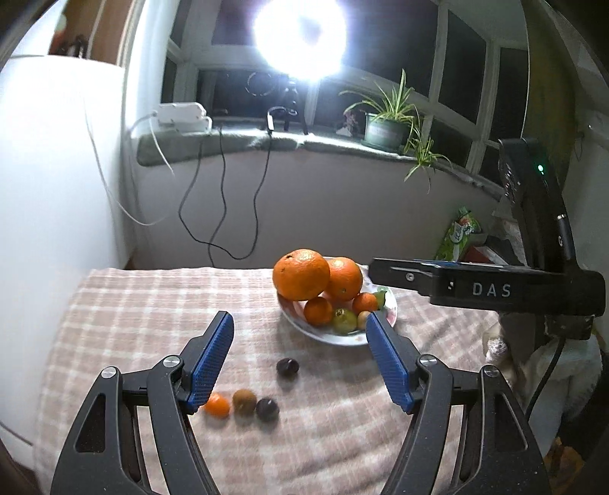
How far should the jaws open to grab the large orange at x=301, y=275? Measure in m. 0.071 meters
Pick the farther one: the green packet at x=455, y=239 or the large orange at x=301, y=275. the green packet
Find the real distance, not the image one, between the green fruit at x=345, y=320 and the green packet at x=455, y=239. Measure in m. 0.840 meters
